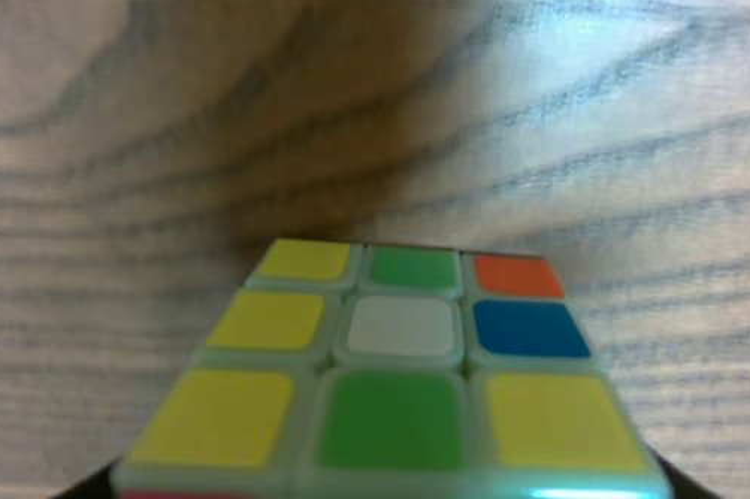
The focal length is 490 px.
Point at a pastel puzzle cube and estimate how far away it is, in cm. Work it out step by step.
Position in the image: (562, 448)
Edges: (477, 434), (635, 434)
Size in the image = 635 − 477 = 158 px
Physical size ≈ 2.0 cm
Depth = focal length × physical size / size in the image = 490 × 2.0 / 158 = 6.2 cm
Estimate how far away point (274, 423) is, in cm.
6.1
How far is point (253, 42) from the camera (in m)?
0.085
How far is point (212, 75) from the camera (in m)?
0.087
